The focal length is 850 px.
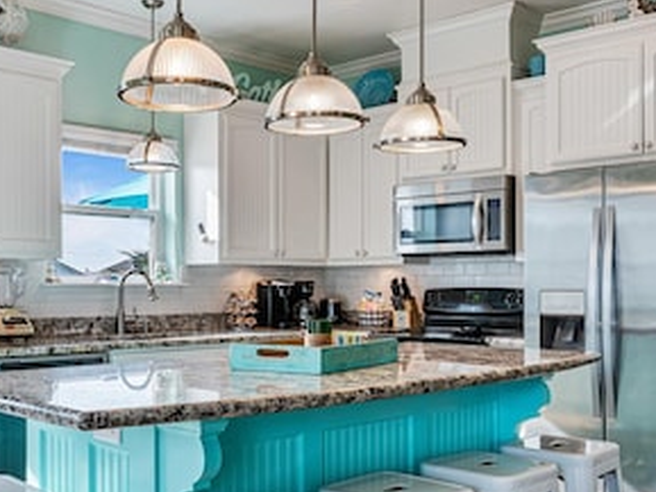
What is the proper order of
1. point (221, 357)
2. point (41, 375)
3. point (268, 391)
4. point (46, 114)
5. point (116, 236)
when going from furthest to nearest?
point (116, 236) → point (46, 114) → point (221, 357) → point (41, 375) → point (268, 391)

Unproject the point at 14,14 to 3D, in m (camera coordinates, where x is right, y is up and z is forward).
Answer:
(-1.58, 1.17, 4.24)

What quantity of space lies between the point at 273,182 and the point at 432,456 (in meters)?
3.14

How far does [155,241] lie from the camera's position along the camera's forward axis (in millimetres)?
5246

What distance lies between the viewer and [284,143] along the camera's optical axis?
560 centimetres

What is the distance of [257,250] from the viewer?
213 inches

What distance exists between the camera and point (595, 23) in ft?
14.7

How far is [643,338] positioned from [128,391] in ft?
8.82

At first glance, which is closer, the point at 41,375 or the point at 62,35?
the point at 41,375

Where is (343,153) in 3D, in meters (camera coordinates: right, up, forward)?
(0.10, 0.62, 5.81)

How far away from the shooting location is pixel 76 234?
4812mm

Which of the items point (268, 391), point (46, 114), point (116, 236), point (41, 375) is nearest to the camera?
point (268, 391)

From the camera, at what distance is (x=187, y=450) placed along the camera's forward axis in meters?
1.91

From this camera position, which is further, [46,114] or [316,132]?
[46,114]

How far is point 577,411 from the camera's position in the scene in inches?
160

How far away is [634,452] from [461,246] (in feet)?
5.16

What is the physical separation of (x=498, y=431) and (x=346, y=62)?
12.2ft

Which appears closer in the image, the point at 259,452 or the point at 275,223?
the point at 259,452

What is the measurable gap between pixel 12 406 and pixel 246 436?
23.2 inches

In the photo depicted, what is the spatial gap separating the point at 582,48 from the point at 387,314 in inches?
80.5

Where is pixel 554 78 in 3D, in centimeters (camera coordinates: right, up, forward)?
(115, 86, 454)

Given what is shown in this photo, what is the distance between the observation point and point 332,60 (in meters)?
6.07

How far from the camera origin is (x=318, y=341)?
247 cm
